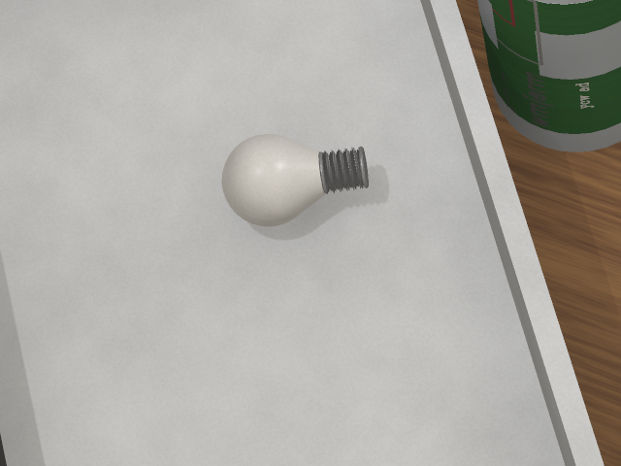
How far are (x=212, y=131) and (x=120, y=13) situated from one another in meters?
0.06

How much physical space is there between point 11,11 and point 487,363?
0.21m

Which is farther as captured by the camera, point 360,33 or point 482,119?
point 360,33

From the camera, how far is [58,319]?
0.65m

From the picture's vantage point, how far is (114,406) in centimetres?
64.1

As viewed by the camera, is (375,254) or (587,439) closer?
(587,439)

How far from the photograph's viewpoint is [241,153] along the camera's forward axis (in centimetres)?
63.5

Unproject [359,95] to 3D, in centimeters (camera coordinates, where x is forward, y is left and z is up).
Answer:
(66.6, -1.6, 4.5)

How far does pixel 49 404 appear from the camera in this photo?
25.38 inches

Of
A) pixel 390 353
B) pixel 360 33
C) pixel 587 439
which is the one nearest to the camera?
pixel 587 439

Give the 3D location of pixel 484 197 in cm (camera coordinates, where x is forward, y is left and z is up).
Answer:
(62.2, -5.4, 1.1)

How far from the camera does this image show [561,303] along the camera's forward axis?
2.078 feet

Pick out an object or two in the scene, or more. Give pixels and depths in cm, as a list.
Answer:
- bulb (285, 178): 63.0 cm

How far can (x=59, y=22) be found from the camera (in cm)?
69.3

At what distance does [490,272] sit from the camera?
637mm

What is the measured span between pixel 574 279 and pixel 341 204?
79mm

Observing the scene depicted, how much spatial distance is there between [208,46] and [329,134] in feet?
0.18

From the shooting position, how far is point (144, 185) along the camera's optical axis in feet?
2.19
